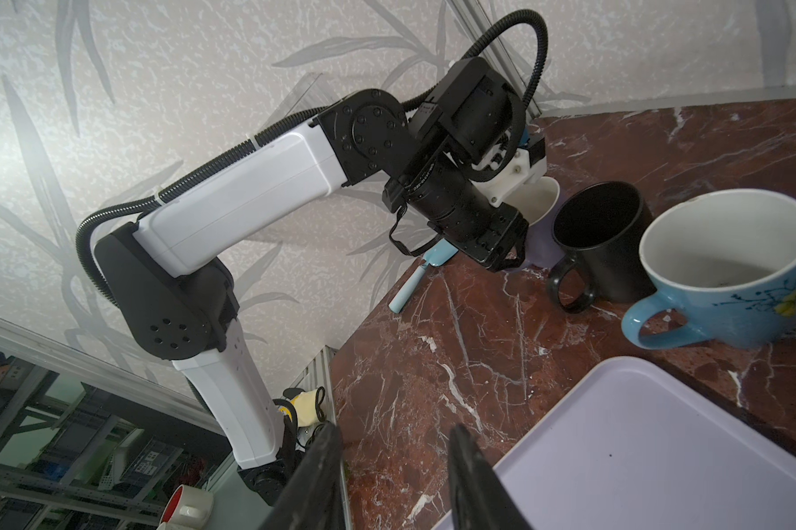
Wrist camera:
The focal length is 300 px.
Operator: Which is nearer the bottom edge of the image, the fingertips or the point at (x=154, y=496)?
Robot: the point at (x=154, y=496)
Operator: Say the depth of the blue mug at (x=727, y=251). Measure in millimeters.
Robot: 247 millimeters
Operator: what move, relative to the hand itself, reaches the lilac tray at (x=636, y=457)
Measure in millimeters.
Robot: 209 millimeters to the right, 158 millimeters down, 92 millimeters forward
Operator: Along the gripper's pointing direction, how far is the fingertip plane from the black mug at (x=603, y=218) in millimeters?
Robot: 261 millimeters
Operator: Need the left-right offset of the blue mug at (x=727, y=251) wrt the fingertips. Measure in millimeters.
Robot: 282 millimeters to the right
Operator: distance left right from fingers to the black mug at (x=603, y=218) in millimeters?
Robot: 246 millimeters to the right
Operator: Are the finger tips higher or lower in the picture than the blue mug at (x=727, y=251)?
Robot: lower
